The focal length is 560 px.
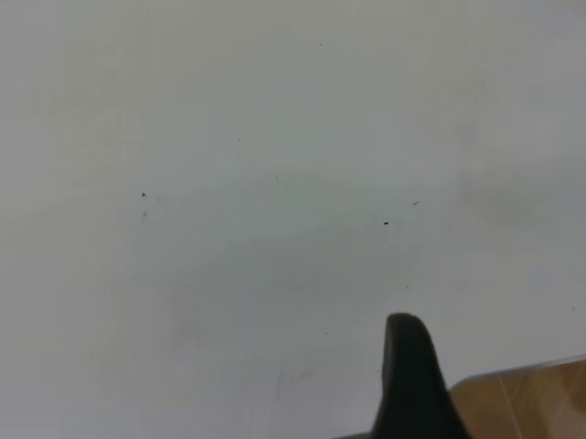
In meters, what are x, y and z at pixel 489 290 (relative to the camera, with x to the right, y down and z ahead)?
(0.147, 0.050, 0.438)

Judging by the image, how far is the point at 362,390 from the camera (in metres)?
0.407

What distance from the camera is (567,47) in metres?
0.541

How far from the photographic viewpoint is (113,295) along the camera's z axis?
448 mm

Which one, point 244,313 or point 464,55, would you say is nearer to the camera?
point 244,313

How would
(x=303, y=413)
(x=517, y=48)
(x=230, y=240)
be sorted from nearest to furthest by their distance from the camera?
(x=303, y=413) < (x=230, y=240) < (x=517, y=48)

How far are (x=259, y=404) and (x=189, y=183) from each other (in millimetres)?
200

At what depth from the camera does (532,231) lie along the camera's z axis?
1.504 ft

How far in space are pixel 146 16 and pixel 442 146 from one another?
33.2 centimetres

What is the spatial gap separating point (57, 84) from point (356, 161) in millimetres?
302

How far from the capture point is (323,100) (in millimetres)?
529

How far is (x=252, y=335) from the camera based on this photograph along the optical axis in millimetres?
429

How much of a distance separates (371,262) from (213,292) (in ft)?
0.421

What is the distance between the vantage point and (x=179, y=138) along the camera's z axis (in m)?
0.516

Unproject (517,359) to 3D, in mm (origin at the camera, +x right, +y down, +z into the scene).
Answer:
(160, 98, 414)

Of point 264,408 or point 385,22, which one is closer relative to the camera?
point 264,408

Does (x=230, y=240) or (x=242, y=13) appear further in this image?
(x=242, y=13)

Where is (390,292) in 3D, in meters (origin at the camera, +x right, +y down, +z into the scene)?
(0.072, 0.052, 0.440)

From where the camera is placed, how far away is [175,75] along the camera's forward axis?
549mm

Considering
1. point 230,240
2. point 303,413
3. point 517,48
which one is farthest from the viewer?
point 517,48

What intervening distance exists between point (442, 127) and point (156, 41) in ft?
0.974

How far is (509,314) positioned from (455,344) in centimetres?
4.9

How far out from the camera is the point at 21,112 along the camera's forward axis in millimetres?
536
